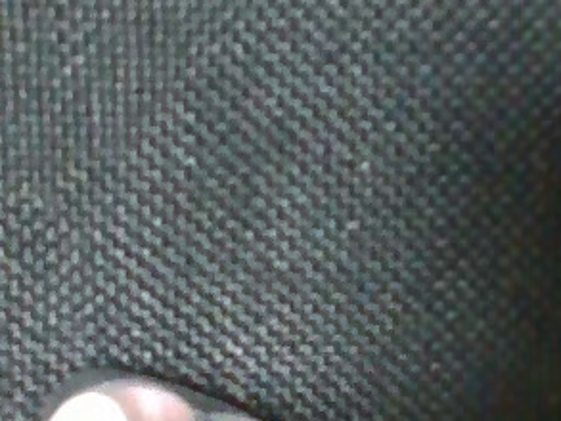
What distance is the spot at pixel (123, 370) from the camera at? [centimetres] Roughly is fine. Roughly 12 centimetres.
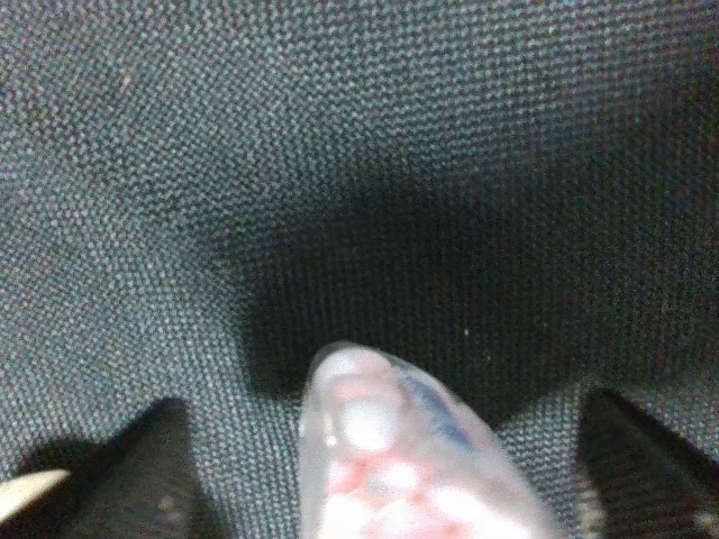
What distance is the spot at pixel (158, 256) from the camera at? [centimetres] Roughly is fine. Roughly 12 centimetres.
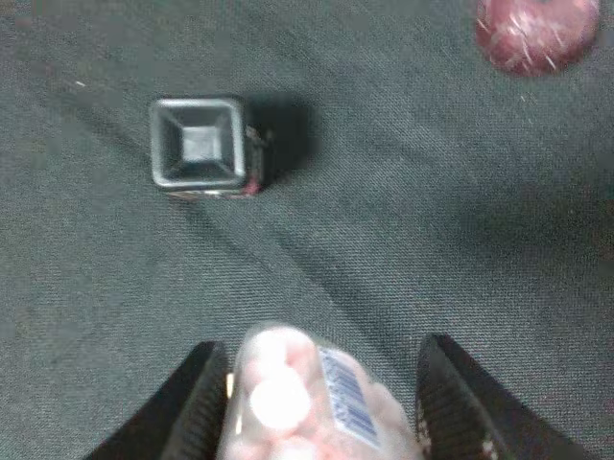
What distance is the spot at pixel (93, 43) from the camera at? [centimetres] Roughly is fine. Roughly 29 centimetres.
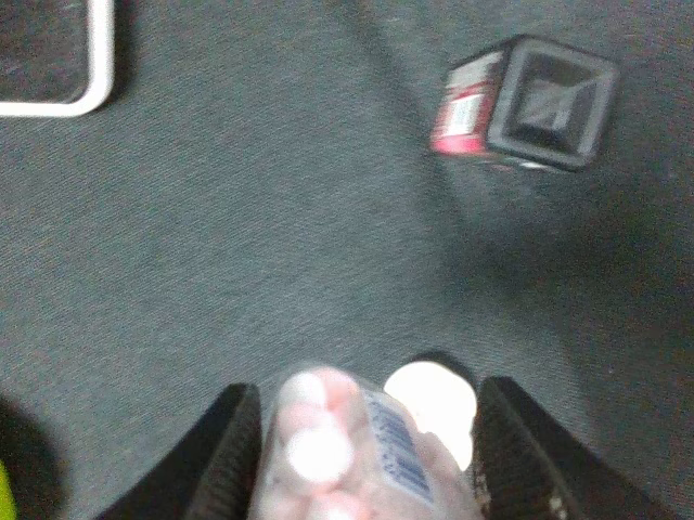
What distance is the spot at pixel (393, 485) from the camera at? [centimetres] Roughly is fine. Roughly 9 centimetres.
